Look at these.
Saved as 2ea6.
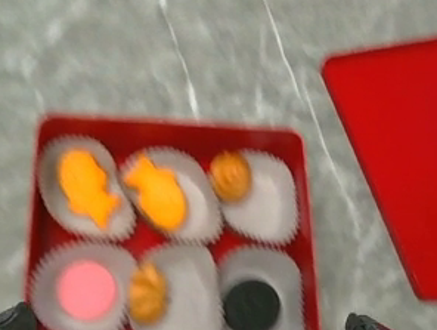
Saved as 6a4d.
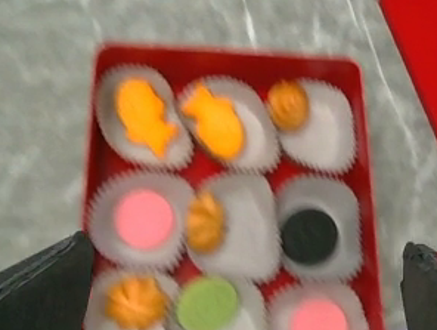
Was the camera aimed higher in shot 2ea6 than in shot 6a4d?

Yes.

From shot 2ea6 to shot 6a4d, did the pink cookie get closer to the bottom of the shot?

No.

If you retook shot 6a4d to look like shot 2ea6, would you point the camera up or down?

Up.

